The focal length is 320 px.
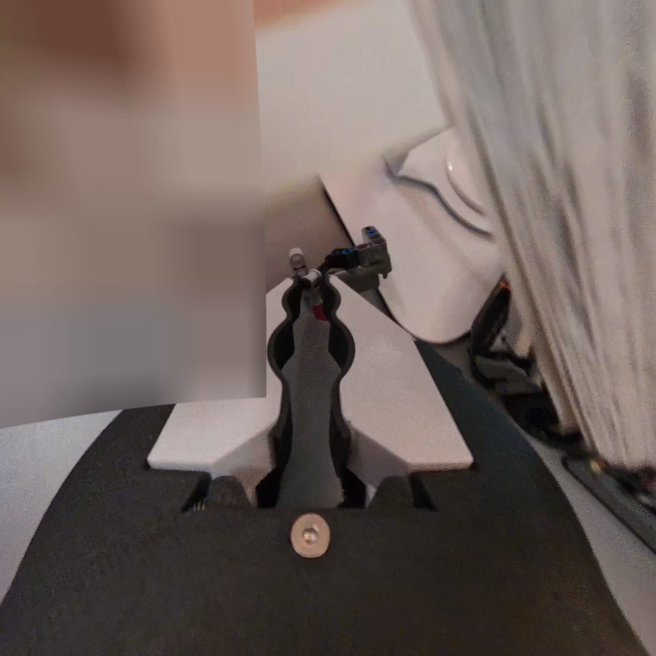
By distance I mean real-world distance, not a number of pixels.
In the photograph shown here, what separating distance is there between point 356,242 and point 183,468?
0.481 ft

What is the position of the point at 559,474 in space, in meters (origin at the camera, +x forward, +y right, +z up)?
(0.191, 0.128, -0.081)

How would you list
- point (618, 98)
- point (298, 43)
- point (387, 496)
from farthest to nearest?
point (298, 43), point (387, 496), point (618, 98)

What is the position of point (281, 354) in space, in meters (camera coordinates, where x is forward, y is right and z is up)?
(0.101, -0.015, -0.008)

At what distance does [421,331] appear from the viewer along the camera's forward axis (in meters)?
0.181

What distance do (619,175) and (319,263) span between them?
0.145 metres

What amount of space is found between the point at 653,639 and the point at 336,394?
0.243 metres

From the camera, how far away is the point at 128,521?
55 mm

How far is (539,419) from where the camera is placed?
0.580ft

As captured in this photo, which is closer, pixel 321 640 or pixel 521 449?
pixel 321 640

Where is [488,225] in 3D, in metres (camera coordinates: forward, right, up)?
(0.209, 0.102, 0.067)

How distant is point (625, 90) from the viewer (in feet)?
0.105

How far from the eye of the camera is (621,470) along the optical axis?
172 mm

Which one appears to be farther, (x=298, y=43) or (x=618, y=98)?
(x=298, y=43)

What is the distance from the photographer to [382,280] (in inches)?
7.11

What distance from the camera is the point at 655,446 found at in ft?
0.217

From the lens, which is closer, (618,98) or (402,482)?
(618,98)

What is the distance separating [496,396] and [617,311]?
0.536 ft

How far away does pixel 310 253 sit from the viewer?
0.174 meters

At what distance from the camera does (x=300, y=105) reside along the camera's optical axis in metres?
0.194

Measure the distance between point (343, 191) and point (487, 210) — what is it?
0.143 metres

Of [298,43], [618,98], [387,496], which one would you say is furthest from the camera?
[298,43]

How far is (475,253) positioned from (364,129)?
0.352ft
